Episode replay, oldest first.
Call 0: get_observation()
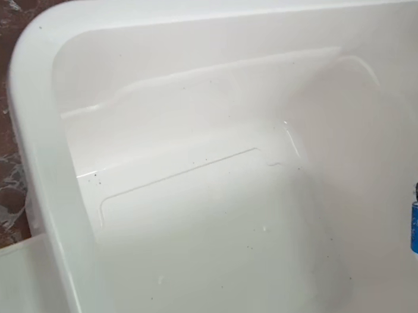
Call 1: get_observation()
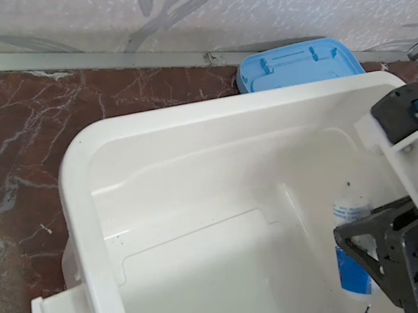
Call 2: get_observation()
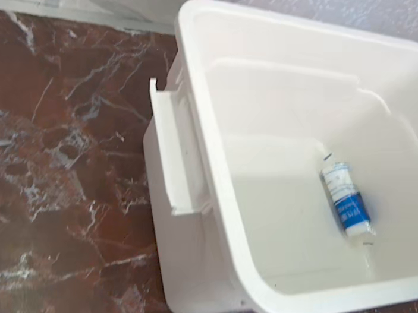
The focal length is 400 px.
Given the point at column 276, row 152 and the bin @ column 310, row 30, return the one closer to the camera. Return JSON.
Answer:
{"value": "bin @ column 310, row 30"}
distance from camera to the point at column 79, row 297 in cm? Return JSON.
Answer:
{"value_cm": 35}
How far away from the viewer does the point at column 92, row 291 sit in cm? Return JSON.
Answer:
{"value_cm": 36}
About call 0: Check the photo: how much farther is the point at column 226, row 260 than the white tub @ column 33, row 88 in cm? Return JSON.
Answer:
{"value_cm": 20}
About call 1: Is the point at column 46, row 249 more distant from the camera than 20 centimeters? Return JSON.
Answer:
{"value": true}
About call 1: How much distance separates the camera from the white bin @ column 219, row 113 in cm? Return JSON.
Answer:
{"value_cm": 26}
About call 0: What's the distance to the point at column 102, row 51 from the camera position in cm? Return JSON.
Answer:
{"value_cm": 18}
